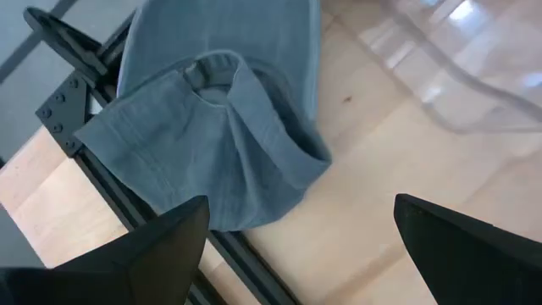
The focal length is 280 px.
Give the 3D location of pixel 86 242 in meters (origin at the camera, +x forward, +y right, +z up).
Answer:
(0.273, -0.187, -0.088)

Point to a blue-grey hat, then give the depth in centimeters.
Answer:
(212, 135), 22.5 centimeters

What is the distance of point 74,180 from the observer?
10.88 inches

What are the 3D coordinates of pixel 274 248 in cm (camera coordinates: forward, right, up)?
(24.6, 0.1, -8.4)

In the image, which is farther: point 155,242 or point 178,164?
point 178,164

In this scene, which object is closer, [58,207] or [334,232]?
[334,232]

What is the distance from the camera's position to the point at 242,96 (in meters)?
0.21

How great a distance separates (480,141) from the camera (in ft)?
0.73

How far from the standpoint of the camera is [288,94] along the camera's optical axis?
0.20 meters

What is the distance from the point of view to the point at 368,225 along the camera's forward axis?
234 mm

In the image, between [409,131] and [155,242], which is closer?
[155,242]

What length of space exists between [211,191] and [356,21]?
0.19 metres

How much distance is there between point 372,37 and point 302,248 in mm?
195

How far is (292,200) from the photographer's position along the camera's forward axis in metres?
0.21

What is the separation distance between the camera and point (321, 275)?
0.24m

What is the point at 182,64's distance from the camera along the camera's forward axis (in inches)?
9.07

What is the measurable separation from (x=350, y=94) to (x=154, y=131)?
0.560 ft

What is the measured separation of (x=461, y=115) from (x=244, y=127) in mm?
179
